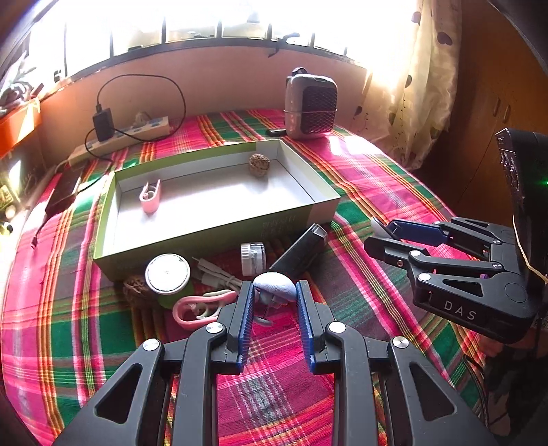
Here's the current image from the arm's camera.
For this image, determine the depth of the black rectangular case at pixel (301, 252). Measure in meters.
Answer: ~0.17 m.
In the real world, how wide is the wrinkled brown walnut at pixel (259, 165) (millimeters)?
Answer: ~28 mm.
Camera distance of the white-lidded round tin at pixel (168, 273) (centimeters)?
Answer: ~13 cm.
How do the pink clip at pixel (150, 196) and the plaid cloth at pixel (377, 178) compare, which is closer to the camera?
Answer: The pink clip.
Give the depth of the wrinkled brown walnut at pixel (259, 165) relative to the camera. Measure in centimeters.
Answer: ~26 cm.
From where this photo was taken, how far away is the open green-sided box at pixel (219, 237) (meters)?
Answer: ~0.17 m.
